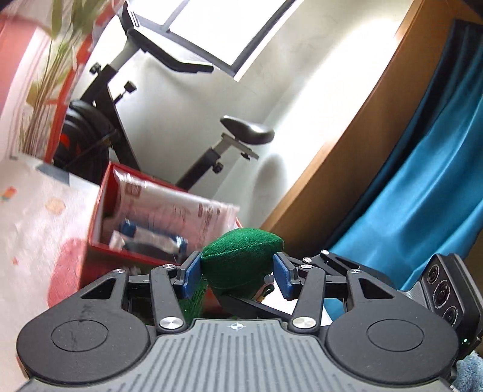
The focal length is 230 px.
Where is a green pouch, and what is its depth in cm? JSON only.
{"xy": [241, 259], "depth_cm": 14.1}
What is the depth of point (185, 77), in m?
0.99
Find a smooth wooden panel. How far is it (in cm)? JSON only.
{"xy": [362, 126], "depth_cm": 70.4}
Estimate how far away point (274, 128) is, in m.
1.12
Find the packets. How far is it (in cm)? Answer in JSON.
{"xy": [169, 207], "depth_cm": 41.0}
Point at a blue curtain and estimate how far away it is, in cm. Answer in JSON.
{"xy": [422, 193], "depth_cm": 49.0}
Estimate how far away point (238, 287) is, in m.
0.14
